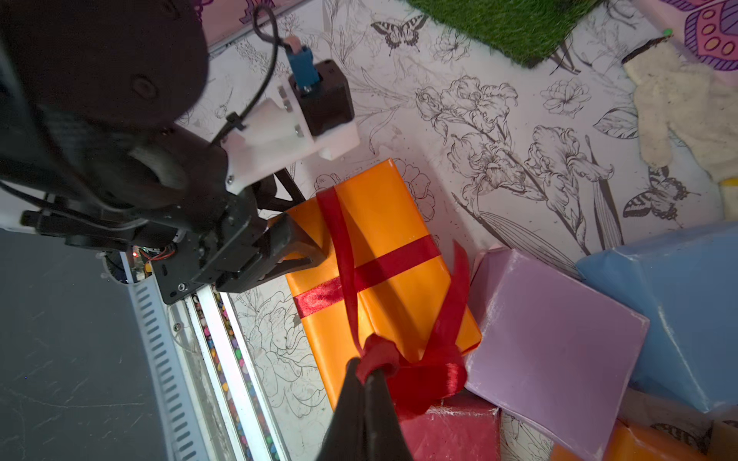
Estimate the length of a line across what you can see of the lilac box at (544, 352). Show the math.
Real size ≈ 13.2 cm
Opposite edges: (511, 414), (582, 283)
Size in pixels = √((582 − 511)² + (414 − 283)²) = 149 px
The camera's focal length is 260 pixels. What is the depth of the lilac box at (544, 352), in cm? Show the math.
Distance from the camera = focal length × real size / size in pixels = 260 × 13.2 / 149 = 23.0 cm
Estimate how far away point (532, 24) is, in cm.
38.0
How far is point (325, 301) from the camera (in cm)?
23.3
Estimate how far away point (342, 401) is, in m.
0.073
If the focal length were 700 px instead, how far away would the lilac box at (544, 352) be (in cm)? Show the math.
Distance from the camera = focal length × real size / size in pixels = 700 × 13.2 / 149 = 62.0 cm
